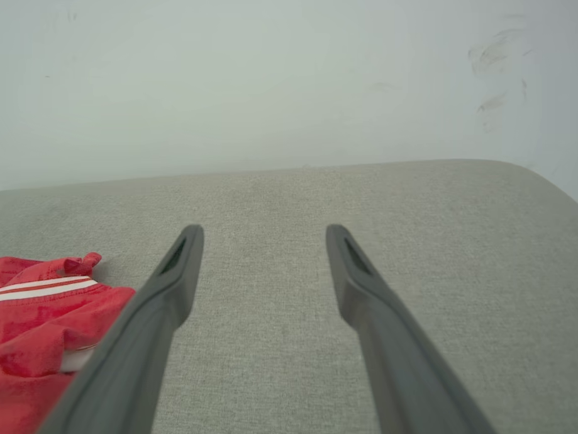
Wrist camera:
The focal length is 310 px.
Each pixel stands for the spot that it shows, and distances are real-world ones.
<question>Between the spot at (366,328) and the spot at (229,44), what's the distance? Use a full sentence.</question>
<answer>The segment joining the spot at (366,328) and the spot at (229,44) has a length of 583 millimetres.</answer>
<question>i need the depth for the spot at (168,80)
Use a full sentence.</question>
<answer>From the viewpoint of this photo, the spot at (168,80) is 571 millimetres away.</answer>
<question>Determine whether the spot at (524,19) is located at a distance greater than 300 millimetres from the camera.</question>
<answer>Yep</answer>
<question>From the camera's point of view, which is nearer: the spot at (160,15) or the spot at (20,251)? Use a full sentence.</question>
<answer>The nearer to the camera, of the spot at (160,15) and the spot at (20,251), is the spot at (20,251).</answer>
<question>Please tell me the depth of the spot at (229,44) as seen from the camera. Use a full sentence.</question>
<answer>The distance from the camera to the spot at (229,44) is 536 millimetres.</answer>
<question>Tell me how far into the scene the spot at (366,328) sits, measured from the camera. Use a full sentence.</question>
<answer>The depth at the spot at (366,328) is 78 millimetres.</answer>
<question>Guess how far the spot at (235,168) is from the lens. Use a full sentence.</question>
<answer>From the viewpoint of this photo, the spot at (235,168) is 681 millimetres away.</answer>
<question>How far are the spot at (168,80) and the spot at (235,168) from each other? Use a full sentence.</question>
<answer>The straight-line distance between the spot at (168,80) and the spot at (235,168) is 220 millimetres.</answer>
